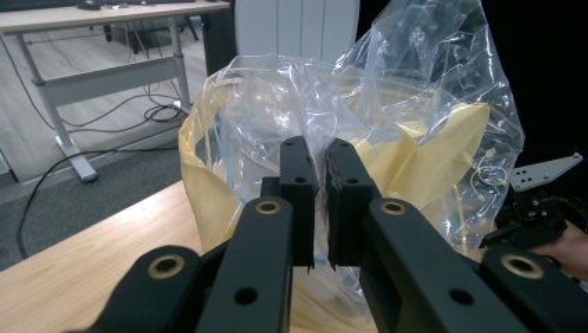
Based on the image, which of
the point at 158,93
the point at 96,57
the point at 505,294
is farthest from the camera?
the point at 96,57

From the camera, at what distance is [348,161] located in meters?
0.097

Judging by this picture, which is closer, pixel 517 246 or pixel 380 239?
pixel 380 239

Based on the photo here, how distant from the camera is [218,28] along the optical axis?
6.359ft

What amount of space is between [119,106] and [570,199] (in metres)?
2.372

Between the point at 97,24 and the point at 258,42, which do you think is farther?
the point at 97,24

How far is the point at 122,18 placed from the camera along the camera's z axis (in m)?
1.203

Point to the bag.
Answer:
(388, 132)

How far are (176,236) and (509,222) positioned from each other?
1.614 ft

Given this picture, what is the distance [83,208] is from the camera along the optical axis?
1.321 m

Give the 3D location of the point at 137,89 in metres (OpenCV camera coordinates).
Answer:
(-1.195, -0.592, 2.292)

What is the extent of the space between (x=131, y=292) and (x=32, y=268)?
498 millimetres

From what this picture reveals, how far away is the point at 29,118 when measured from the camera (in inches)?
73.93

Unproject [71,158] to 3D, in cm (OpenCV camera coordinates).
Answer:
(-114.5, -4.1, 153.5)

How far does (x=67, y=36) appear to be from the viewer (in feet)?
10.395

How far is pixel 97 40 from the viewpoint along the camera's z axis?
3.214 m

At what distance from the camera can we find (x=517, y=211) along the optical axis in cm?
41.2
